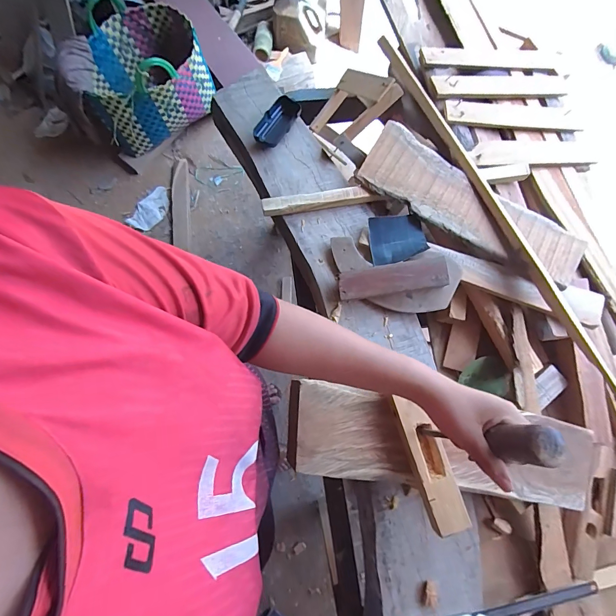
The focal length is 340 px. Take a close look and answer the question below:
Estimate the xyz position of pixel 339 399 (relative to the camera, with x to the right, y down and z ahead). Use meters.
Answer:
(0.046, 0.136, 0.510)

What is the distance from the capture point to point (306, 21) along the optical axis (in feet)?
5.026

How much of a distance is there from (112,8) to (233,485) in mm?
1680

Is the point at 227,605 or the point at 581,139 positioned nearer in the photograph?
the point at 227,605

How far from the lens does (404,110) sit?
32.22 inches

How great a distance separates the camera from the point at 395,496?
0.550 metres

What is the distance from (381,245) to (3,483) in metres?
0.577

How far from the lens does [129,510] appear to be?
0.616ft

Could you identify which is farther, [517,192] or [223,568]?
[517,192]

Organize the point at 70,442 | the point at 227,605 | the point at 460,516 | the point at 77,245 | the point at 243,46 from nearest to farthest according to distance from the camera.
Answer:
the point at 70,442 → the point at 77,245 → the point at 227,605 → the point at 460,516 → the point at 243,46

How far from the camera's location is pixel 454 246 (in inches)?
24.21

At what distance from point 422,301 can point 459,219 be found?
0.164m

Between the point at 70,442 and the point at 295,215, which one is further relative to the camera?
the point at 295,215

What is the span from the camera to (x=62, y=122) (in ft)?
5.045

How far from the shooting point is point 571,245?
62.0 centimetres

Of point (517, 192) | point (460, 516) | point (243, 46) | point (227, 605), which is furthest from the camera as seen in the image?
point (243, 46)

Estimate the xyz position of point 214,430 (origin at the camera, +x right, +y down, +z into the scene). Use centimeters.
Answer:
(-6.7, 8.8, 24.7)

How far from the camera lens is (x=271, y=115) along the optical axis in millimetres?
684

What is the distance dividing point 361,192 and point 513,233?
0.905ft

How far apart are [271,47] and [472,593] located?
6.551 feet

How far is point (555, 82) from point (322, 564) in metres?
1.588

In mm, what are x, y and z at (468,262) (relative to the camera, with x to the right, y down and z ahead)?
(285, -81, 611)

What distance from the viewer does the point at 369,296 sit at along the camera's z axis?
603 millimetres
